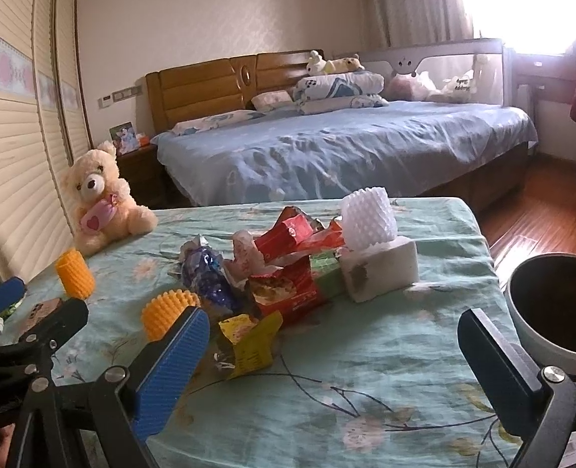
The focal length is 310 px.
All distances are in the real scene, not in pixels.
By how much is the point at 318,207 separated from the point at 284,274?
0.816 ft

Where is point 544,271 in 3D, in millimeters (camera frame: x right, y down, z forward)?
(351, 57, 321)

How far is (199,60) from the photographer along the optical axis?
2322 mm

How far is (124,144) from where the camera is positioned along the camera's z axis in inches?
81.64

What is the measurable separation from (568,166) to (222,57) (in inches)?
122.69

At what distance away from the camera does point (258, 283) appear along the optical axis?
0.313m

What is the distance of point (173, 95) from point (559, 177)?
120.68 inches

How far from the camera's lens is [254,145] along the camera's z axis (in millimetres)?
850

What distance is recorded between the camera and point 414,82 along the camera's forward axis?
2.034 meters

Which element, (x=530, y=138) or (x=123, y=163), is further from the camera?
(x=123, y=163)

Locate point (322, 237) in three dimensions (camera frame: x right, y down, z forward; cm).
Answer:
(4.2, 0.4, 37.4)

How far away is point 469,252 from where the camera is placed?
34.1 centimetres

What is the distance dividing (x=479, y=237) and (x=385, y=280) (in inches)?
6.85

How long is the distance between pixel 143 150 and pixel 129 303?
2.018 m

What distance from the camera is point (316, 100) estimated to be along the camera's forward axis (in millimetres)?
1862

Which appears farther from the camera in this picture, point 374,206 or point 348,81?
point 348,81

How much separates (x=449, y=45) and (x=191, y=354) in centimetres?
232.2

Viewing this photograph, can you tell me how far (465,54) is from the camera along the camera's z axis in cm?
162.6

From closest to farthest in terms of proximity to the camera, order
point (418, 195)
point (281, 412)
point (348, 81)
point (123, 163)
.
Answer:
point (281, 412) → point (418, 195) → point (348, 81) → point (123, 163)

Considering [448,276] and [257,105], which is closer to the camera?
[448,276]

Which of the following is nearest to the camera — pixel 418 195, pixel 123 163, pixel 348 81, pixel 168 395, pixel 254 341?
pixel 168 395

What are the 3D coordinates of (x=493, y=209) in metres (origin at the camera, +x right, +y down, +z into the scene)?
(1.071, -0.120, 1.367)

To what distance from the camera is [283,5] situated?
2453mm
